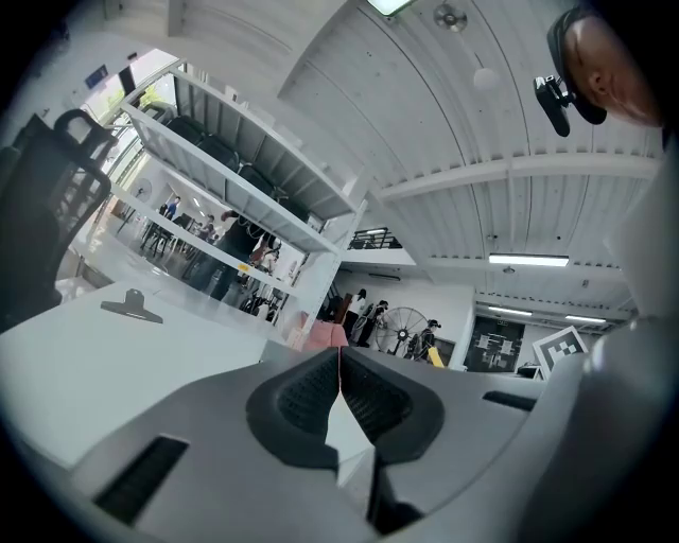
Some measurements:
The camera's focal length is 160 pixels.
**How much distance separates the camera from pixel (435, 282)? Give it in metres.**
about 4.39 m

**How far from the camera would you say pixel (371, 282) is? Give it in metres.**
about 6.20 m

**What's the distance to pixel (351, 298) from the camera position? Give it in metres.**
about 5.40 m

